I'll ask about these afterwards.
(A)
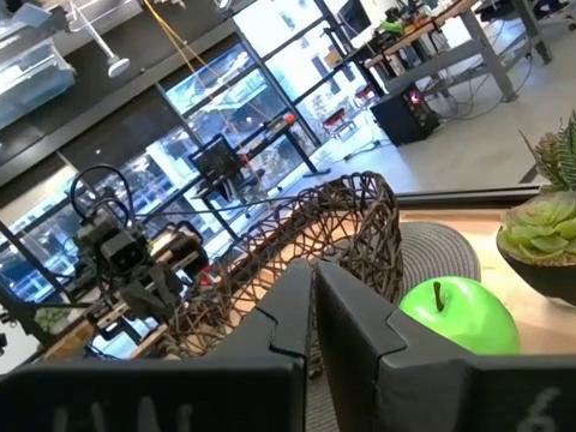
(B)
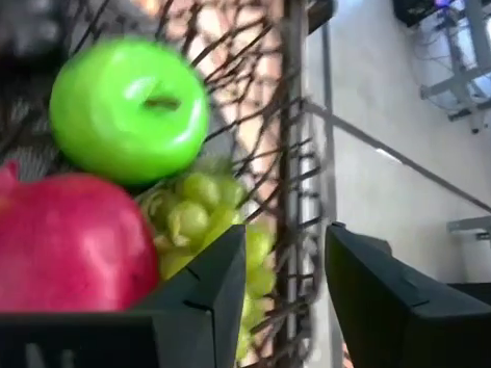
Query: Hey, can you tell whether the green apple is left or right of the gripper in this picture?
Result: Left
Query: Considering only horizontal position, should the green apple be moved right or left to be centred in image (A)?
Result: Left
